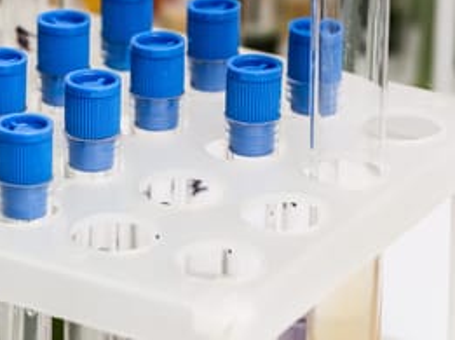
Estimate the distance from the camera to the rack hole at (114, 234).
60.8 centimeters
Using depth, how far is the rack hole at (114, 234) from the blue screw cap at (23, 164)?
2.5 centimeters
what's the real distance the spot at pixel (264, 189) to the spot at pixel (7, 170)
5.8 centimeters
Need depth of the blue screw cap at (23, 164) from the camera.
60.2 centimeters
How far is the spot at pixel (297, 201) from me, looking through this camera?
61.3 centimeters
